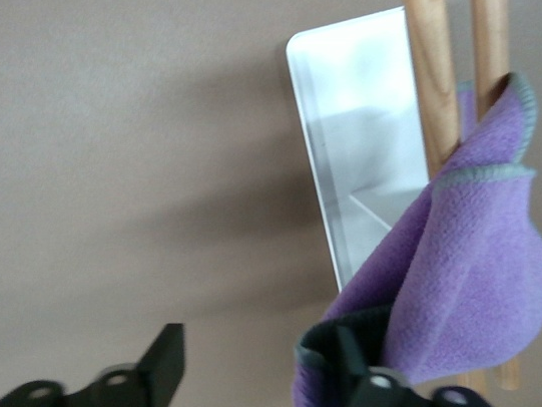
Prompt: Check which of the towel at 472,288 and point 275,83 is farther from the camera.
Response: Point 275,83

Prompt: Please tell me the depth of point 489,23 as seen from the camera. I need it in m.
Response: ~0.17 m

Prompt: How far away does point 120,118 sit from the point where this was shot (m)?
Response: ~0.27 m

